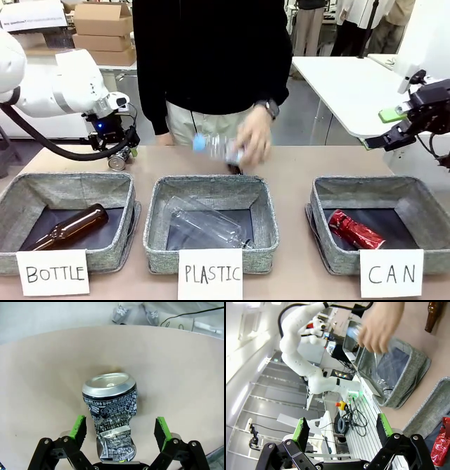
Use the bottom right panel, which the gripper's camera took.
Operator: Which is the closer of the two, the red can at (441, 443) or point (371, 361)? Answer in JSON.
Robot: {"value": "red can at (441, 443)"}
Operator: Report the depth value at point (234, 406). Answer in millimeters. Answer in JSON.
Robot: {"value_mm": 2581}
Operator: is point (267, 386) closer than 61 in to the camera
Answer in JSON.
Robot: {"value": false}
